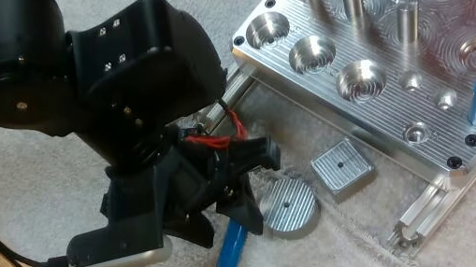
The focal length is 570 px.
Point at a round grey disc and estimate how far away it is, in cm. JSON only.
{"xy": [290, 210], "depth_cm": 49.9}
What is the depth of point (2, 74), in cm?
30.4
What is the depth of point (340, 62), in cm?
49.6
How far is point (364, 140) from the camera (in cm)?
49.5
